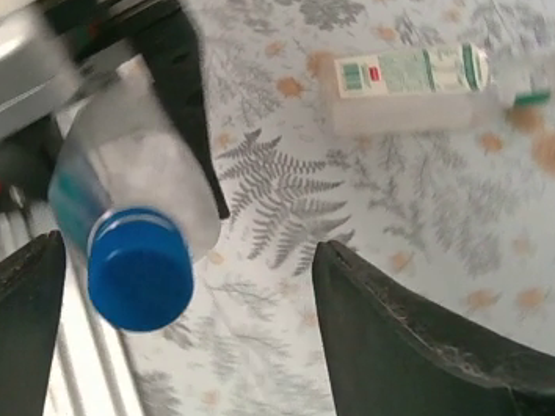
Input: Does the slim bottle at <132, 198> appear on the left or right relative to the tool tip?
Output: left
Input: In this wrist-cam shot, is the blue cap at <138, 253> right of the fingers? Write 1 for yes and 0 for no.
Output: 0
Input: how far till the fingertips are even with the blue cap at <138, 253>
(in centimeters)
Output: 1.1
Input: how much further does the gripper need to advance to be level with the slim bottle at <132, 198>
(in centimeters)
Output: 3.9
